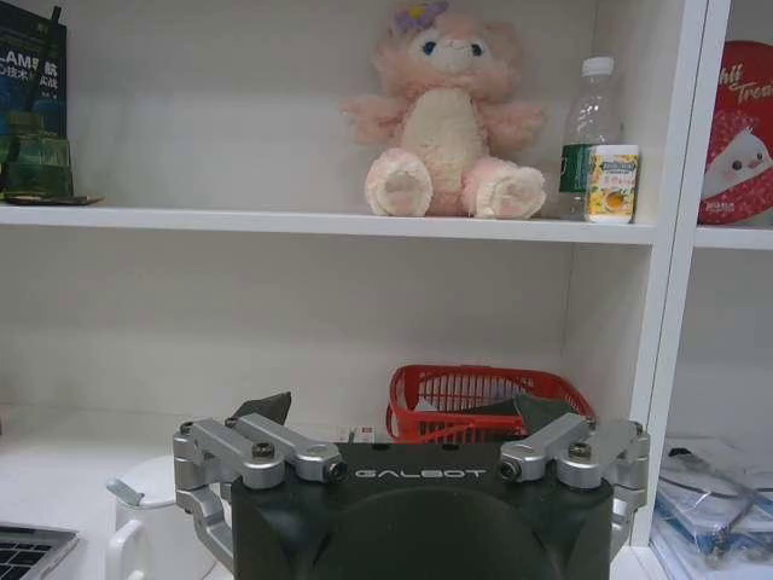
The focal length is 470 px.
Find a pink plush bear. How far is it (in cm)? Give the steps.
Position in the image: (447, 67)
Opposite edges: (349, 114), (539, 108)
Size in pixels = √((539 - 349)² + (114 - 108)²) = 190 px
True size ≈ 22.8 cm
Depth = focal length · true size / size in pixels = 470 · 22.8 / 190 = 56.4 cm
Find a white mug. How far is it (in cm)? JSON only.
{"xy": [153, 544], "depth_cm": 41.4}
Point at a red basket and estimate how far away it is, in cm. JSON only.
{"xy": [457, 389], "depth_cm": 72.9}
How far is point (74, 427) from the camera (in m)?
0.738
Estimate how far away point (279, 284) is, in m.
0.733
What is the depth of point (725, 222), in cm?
59.1
